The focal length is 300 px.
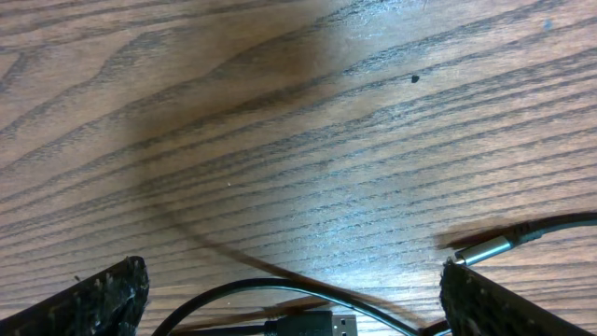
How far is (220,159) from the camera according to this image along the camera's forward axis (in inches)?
5.09

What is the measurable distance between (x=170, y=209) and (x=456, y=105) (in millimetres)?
130

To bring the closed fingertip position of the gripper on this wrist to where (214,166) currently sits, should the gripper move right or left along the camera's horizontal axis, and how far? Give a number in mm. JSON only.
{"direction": "left", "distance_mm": 36}

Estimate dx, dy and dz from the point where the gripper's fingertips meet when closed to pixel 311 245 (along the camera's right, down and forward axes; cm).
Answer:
(0.7, 0.3, 5.0)

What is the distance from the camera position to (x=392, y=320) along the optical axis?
0.525ft

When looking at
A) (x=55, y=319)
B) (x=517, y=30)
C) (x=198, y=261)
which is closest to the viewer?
(x=55, y=319)

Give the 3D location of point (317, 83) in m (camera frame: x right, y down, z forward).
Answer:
(0.007, -0.033, 0.116)

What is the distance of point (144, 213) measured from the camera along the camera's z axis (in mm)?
141

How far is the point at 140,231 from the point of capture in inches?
5.71

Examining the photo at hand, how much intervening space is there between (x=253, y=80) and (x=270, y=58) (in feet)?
0.035

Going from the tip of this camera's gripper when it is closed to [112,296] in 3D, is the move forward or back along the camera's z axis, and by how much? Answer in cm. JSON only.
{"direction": "back", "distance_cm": 1.8}

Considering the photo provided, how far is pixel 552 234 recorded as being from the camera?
13.9cm

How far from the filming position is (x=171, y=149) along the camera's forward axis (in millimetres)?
128

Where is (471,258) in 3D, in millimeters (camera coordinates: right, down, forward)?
(81, 42, 141)

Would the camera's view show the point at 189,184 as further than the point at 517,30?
Yes

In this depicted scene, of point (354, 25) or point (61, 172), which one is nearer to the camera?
point (354, 25)

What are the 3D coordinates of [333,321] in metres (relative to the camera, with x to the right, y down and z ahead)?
(0.018, 0.081, 0.159)

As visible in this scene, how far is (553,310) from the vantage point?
0.514 feet

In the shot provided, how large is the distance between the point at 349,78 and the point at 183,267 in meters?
0.120

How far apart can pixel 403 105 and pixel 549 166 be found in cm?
7.0

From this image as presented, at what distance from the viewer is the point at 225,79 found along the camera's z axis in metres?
0.117

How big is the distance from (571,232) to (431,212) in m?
0.067

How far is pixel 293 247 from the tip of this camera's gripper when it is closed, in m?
0.051

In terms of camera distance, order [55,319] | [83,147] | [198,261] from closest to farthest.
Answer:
[55,319]
[83,147]
[198,261]

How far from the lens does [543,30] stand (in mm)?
107

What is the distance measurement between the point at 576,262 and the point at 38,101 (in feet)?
0.824

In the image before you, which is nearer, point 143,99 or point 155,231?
point 143,99
